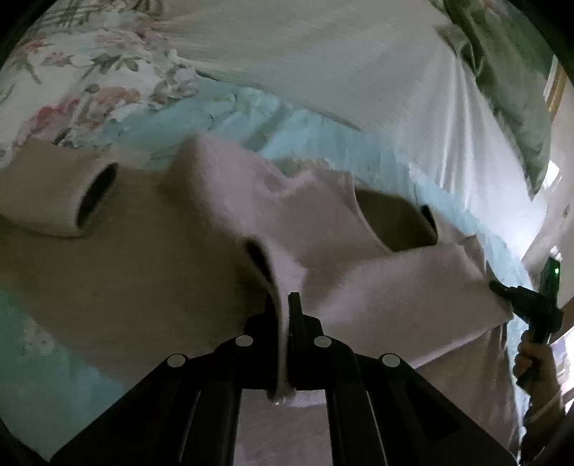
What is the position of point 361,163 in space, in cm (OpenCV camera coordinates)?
(11.9, -11.9, 30.9)

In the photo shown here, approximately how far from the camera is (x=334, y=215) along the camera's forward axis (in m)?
0.228

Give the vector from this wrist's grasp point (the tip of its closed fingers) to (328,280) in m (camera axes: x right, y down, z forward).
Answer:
(0.037, -0.004, 0.044)

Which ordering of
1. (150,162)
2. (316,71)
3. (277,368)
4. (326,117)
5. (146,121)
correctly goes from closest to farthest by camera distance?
(277,368), (150,162), (146,121), (316,71), (326,117)

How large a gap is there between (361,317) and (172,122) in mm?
299

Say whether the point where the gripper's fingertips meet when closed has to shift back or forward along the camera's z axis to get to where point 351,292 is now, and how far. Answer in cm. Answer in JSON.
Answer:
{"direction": "forward", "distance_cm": 4.5}

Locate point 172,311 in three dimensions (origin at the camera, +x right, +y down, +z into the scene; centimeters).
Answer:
(-7.2, 4.5, 12.8)

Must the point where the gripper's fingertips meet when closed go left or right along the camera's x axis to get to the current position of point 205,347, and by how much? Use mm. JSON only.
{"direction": "left", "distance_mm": 46}

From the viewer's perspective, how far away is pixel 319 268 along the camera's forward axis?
0.181m

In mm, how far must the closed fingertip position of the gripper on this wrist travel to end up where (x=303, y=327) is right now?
43

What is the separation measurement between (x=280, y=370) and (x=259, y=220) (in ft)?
0.416

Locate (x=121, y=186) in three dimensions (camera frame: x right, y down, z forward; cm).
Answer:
(-14.9, -5.1, 16.3)

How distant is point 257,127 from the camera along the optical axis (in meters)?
0.267

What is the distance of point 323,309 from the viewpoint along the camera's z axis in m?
0.157

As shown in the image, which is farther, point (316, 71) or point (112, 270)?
point (316, 71)

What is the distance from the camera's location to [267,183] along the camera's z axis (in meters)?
0.218

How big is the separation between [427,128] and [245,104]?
0.343 metres

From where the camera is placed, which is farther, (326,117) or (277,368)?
(326,117)

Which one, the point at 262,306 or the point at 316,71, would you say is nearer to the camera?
the point at 262,306

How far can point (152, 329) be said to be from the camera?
0.383 ft

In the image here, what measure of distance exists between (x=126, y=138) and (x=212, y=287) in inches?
8.21

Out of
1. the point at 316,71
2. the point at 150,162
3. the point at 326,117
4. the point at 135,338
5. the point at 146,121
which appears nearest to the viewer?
the point at 135,338

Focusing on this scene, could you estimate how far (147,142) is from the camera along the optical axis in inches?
7.85

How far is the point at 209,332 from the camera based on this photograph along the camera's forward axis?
0.127 meters

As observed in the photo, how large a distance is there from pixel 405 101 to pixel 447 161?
0.572ft

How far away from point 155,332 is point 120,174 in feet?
0.509

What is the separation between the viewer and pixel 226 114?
26.2 centimetres
